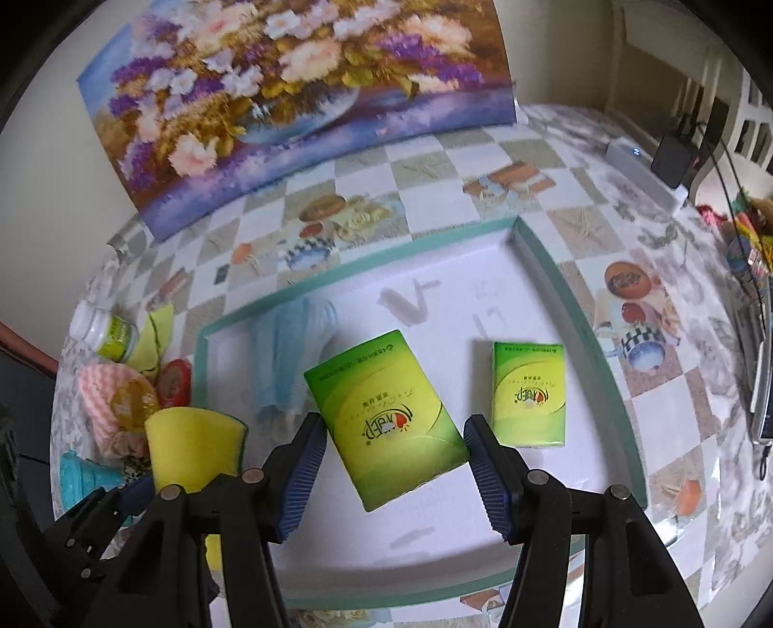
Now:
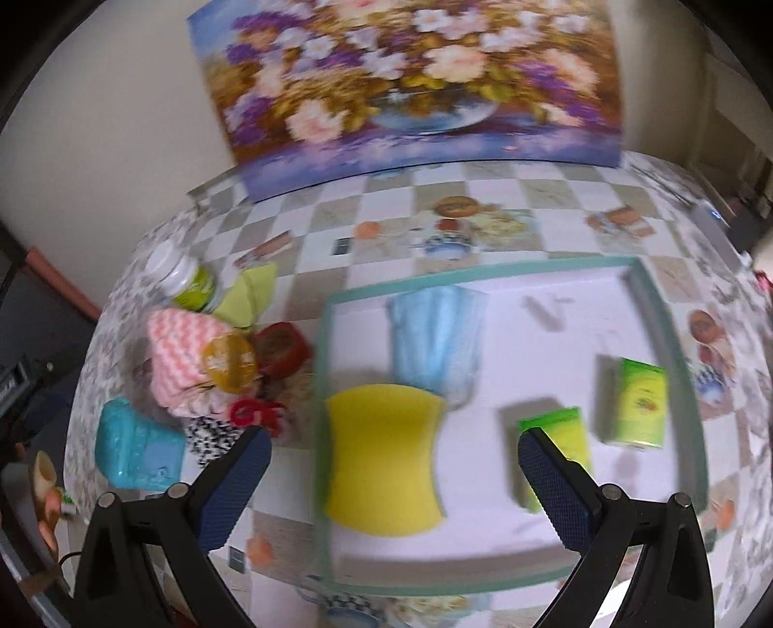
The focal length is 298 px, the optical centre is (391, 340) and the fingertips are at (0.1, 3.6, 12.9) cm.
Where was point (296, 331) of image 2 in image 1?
[186, 366]
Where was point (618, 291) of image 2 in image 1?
[502, 259]
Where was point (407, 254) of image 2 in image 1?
[273, 270]
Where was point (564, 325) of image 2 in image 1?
[427, 314]
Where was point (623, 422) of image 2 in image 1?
[503, 422]
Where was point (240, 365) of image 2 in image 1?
[142, 407]
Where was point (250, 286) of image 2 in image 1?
[155, 328]
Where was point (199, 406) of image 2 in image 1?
[121, 448]
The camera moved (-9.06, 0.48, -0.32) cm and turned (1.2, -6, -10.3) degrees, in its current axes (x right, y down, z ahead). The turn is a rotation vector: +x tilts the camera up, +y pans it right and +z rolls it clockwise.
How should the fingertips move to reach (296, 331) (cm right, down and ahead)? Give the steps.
Same point in image 1: (186, 366)
Lens distortion: too large to triangulate
Depth by eye ≈ 26.0 cm
Right of the camera ≈ -8.6 cm
Down from the camera ≈ -0.8 cm
Offset = (right, down, depth) - fingertips = (-8.6, -0.8, 26.0) - (0.1, 3.6, 12.9) = (-8.7, -4.4, 13.1) cm
Between the fingers? no
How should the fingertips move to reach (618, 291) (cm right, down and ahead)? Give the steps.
Same point in image 1: (502, 259)
Lens distortion: too large to triangulate
Depth by eye ≈ 21.5 cm
Right of the camera ≈ 21.0 cm
Down from the camera ≈ -4.6 cm
Offset = (right, down, depth) - fingertips = (21.0, -4.6, 21.5) - (0.1, 3.6, 12.9) = (20.9, -8.2, 8.6) cm
Between the fingers? no
